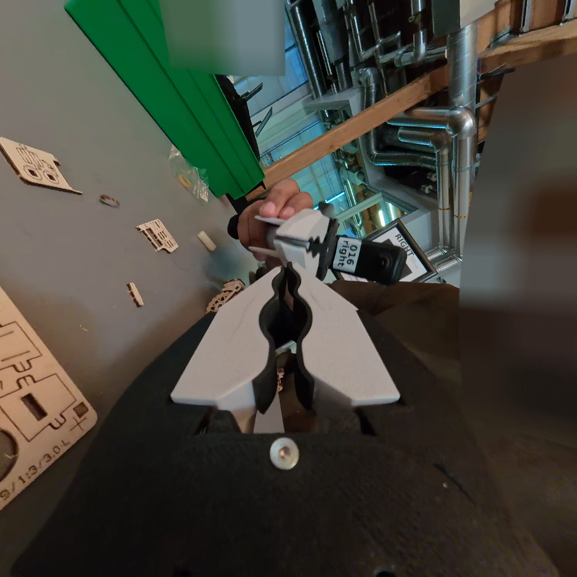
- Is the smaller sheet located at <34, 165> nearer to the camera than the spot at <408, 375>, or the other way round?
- The spot at <408, 375>
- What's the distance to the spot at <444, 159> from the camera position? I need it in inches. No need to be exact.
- Approx. 95 inches
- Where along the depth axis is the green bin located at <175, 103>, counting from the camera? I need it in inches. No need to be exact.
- Approx. 13 inches
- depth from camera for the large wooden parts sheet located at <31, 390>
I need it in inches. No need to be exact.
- Approx. 3 inches
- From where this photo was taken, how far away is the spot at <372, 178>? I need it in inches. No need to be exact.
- Approx. 162 inches
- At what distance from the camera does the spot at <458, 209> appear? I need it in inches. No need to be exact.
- Approx. 99 inches
